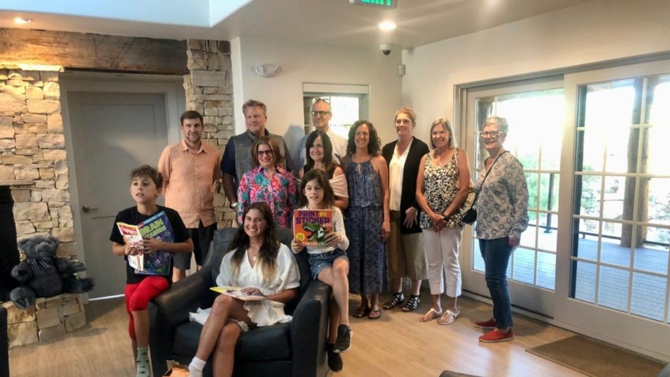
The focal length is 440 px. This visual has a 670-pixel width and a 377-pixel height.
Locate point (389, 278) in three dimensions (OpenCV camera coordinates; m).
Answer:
(0.44, 0.74, 3.60)

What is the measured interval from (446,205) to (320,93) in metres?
1.61

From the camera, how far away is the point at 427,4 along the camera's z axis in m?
2.86

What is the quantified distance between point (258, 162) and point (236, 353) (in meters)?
1.32

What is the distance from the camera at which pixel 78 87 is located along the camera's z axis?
4.02 meters

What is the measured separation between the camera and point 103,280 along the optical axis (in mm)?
4281

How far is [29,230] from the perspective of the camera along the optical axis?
10.8 ft

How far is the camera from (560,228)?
10.7ft

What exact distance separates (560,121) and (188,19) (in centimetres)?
284

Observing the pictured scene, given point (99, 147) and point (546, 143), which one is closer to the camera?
point (546, 143)

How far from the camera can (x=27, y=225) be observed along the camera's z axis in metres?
3.29

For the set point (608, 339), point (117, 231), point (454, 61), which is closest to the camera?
point (117, 231)

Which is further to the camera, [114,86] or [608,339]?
[114,86]

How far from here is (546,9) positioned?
3.07m

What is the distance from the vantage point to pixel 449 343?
3059 mm

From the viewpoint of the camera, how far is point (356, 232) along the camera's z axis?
3.38m

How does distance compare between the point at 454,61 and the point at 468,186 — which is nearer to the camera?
the point at 468,186

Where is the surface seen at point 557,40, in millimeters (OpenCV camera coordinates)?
(1555, -1034, 3090)

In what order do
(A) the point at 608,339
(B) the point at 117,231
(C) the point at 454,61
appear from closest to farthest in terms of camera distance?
(B) the point at 117,231 < (A) the point at 608,339 < (C) the point at 454,61

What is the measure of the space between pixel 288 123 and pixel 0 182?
216 cm

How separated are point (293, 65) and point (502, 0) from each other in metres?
1.78

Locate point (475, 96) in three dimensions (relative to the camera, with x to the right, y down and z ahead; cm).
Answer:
(123, -80, 386)

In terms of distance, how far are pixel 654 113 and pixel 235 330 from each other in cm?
280
